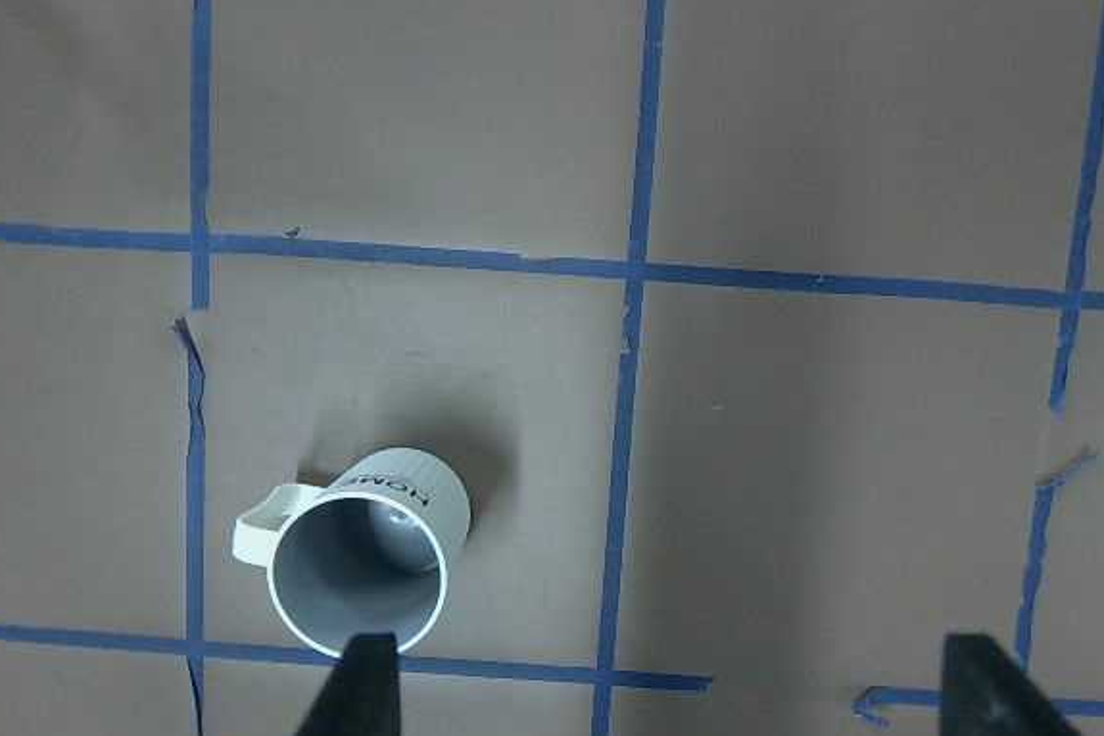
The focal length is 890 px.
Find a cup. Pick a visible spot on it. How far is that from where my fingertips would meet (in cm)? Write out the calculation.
Where the fingertips would meet: at (663, 655), depth ~ 16.0 cm
Cup: at (356, 554), depth ~ 49.8 cm
Ahead = object depth - fingertip depth = 49.8 - 16.0 = 33.8 cm
Right of the fingertips ~ -14.6 cm
Down from the fingertips ~ 6.5 cm
Straight-line distance = sqrt(ahead**2 + right**2 + down**2) = sqrt(33.8**2 + (-14.6)**2 + 6.5**2) = 37.4 cm
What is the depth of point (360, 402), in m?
0.503
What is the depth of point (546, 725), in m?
0.527
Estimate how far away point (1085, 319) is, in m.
0.492
